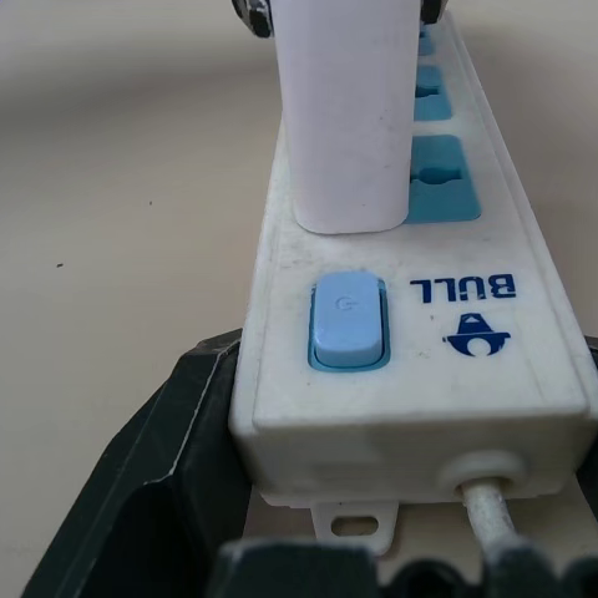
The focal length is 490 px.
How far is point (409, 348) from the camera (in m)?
0.076
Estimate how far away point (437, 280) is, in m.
0.084
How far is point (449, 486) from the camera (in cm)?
7.7
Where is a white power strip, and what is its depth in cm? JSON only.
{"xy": [408, 310], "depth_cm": 8.0}
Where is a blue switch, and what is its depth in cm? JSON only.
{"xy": [346, 322], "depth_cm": 7.6}
